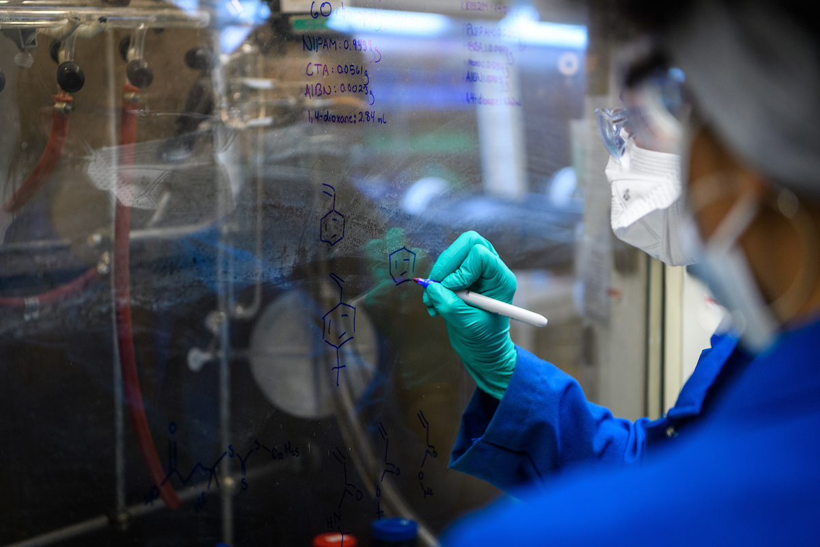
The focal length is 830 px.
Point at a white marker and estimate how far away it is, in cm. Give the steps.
Location: (493, 305)
Endpoints: (413, 279), (545, 323)
Apparent size = √((545 - 413)² + (323 - 279)²) = 139 px
Physical size ≈ 12.9 cm
Distance = focal length × physical size / apparent size = 830 × 12.9 / 139 = 77.0 cm
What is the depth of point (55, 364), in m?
0.845
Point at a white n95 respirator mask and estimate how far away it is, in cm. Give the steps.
Location: (650, 204)
Endpoints: (622, 132), (673, 264)
Apparent size = √((673 - 622)² + (264 - 132)²) = 142 px
Physical size ≈ 13.8 cm
Distance = focal length × physical size / apparent size = 830 × 13.8 / 142 = 80.7 cm
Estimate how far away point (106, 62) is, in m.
0.821
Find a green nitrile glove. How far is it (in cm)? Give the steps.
Location: (470, 320)
Endpoints: (458, 236), (496, 397)
Apparent size = √((496 - 458)² + (397 - 236)²) = 165 px
Physical size ≈ 15.8 cm
Distance = focal length × physical size / apparent size = 830 × 15.8 / 165 = 79.5 cm
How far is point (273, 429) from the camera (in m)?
0.882
